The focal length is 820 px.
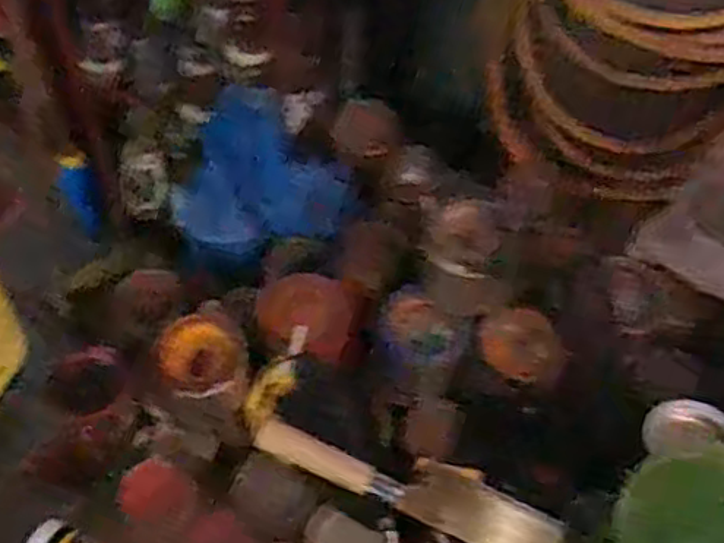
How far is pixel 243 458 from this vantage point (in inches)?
26.64

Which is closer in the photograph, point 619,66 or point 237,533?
point 237,533

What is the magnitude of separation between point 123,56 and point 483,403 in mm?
969

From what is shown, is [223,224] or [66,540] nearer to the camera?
[66,540]

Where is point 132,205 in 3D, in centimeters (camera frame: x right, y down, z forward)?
(-45.0, -12.8, 156.1)

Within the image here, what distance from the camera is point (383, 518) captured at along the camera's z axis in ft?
2.115

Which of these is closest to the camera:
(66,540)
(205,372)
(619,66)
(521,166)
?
(66,540)

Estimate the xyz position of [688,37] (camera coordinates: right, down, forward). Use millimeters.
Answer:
(324, -236, 906)

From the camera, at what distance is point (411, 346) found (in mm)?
703

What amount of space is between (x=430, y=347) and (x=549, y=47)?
1.569 feet

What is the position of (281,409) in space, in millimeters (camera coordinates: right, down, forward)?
(-69, 116, 679)

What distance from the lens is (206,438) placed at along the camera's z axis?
67.3 cm

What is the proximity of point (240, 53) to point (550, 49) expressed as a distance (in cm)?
46.8

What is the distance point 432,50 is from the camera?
1176 mm

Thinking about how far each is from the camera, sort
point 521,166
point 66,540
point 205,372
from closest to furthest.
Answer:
point 66,540, point 205,372, point 521,166

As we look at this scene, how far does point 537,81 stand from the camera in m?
1.028

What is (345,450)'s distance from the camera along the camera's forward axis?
682 millimetres

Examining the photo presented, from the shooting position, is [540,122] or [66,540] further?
[540,122]

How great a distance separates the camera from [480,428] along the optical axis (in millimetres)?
699

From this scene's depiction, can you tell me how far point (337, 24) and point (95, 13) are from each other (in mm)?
412

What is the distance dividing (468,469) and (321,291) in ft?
0.628

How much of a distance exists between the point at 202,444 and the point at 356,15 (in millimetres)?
742

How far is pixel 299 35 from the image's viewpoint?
1.227 metres
